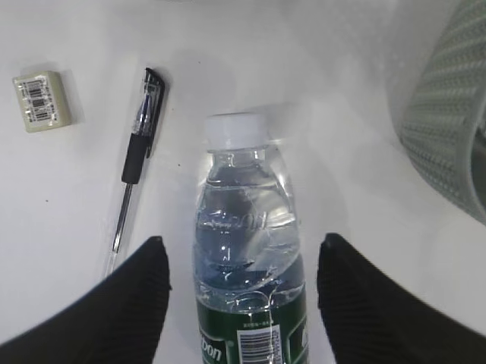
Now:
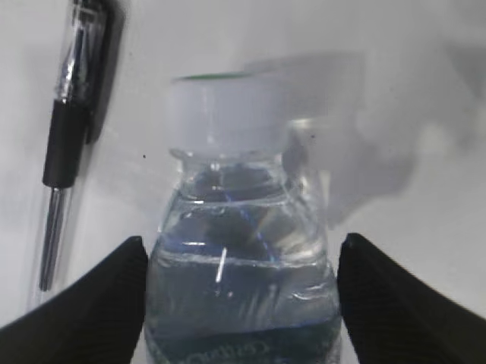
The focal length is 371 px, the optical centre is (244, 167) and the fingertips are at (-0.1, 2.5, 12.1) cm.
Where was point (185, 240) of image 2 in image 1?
[213, 210]
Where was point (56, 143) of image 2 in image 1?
[130, 157]
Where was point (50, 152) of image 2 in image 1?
[127, 162]
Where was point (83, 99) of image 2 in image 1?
[148, 132]
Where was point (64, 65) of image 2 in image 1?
[138, 114]
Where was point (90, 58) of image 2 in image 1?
[152, 110]
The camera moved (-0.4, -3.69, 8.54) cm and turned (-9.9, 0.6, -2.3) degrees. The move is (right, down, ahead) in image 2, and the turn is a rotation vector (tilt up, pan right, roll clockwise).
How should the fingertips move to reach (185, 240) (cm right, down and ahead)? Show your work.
Same point in image 1: (213, 210)
Lens distortion: small
Corrected for the turn = (213, 210) rotated by (9.9, -0.6, 2.3) degrees = (209, 144)
Disparity in y = 144 - 240 = -96 px
Pixels from centre = 144 - 167 = -23 px
Depth = (focal length * move down - pixels from centre * move ahead) / disparity = (371 * (-3.69) - (-23) * 8.54) / (-96) = (-1368.99 - (-196.42)) / (-96) = -1172.57 / (-96) = 12.2 cm
Right of the camera = (x - centre x) * depth / focal length = (185 - 244) * 12.2 / 371 = -1.9 cm
Down from the camera = (y - centre y) * depth / focal length = (240 - 167) * 12.2 / 371 = 2.4 cm
Offset = (right, down, depth) - fingertips = (-1.9, 2.4, 12.2) - (-0.1, 2.5, 12.1) = (-1.8, -0.1, 0.1) cm
Between the fingers? yes
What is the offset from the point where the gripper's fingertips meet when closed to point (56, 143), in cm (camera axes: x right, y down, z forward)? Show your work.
Same point in image 1: (130, 157)
Lens distortion: small
Corrected for the turn = (130, 157) rotated by (9.9, -0.6, 2.3) degrees = (125, 87)
Disparity in x = 125 - 56 = 69 px
Pixels from centre = 125 - 244 = -119 px
Depth = (focal length * move right - pixels from centre * move ahead) / disparity = (371 * (-0.4) - (-119) * 8.54) / 69 = (-148.4 - (-1016.26)) / 69 = 867.86 / 69 = 12.6 cm
Right of the camera = (x - centre x) * depth / focal length = (56 - 244) * 12.6 / 371 = -6.4 cm
Down from the camera = (y - centre y) * depth / focal length = (143 - 167) * 12.6 / 371 = -0.8 cm
Offset = (right, down, depth) - fingertips = (-6.4, -0.8, 12.6) - (-0.1, 2.5, 12.1) = (-6.3, -3.3, 0.5) cm
Between the fingers? no
